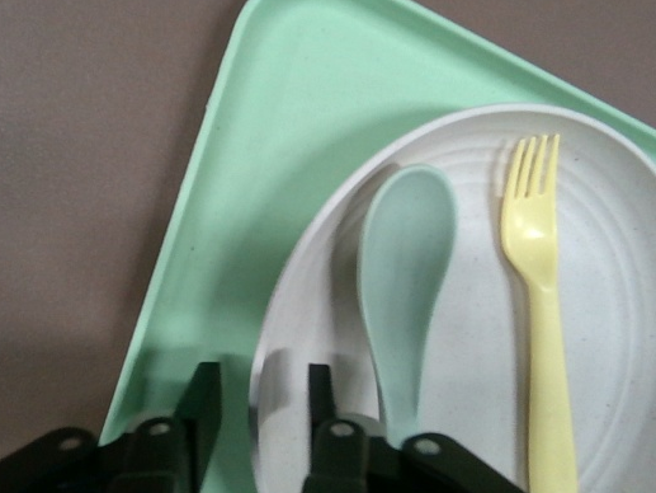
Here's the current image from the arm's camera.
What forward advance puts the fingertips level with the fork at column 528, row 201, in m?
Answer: Around 0.032 m forward.
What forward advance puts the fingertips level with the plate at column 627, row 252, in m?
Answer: Around 0.048 m forward.
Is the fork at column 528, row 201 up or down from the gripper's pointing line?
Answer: In the gripper's own frame, the vertical direction toward the fork at column 528, row 201 is up.
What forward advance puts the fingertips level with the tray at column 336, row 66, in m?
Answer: Around 0.020 m forward.
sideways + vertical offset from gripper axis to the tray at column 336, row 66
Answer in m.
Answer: The sideways and vertical offset from the gripper's axis to the tray at column 336, row 66 is 0.025 m to the right and 0.117 m up.
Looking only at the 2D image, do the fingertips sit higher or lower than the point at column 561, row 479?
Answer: The fingertips are higher in the 2D image.
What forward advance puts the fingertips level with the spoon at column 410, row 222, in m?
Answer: Around 0.010 m forward.
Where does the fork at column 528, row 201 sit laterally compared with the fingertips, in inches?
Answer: Maybe 4.0 in to the right.
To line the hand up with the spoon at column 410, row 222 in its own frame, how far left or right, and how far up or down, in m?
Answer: The sideways and vertical offset from the gripper's axis to the spoon at column 410, row 222 is 0.050 m to the right and 0.062 m up.
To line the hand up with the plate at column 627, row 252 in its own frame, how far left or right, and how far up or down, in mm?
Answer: Go 152 mm to the right and 47 mm up.
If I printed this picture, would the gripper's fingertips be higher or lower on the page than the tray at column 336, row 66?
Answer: The gripper's fingertips are lower in the picture.
